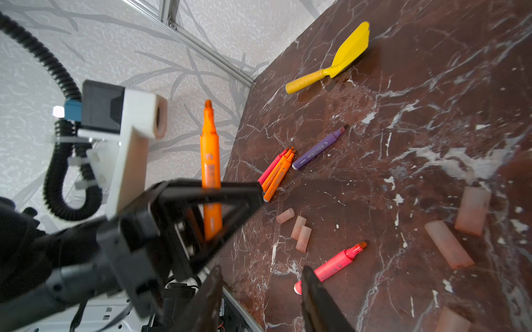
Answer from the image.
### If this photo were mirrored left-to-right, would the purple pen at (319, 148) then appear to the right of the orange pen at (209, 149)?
No

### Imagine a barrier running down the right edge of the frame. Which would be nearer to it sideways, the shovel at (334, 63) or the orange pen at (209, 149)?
The shovel

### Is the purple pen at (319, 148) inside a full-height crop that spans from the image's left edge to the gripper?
No

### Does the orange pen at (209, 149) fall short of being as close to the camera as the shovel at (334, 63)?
No

